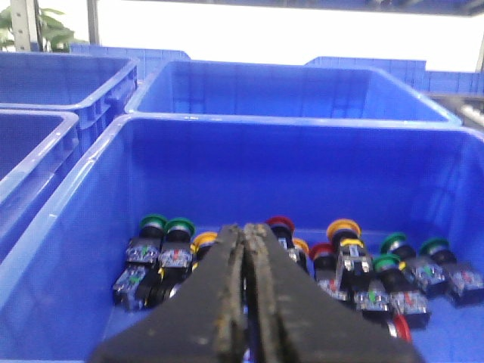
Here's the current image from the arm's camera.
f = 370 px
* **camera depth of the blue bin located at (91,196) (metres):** 0.319
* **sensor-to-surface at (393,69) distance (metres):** 1.314
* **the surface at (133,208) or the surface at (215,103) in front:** surface at (133,208)
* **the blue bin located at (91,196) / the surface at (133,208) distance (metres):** 0.127
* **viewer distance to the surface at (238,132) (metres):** 0.435
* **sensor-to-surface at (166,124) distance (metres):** 0.428
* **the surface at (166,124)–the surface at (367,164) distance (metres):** 0.245
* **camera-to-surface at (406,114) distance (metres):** 0.578
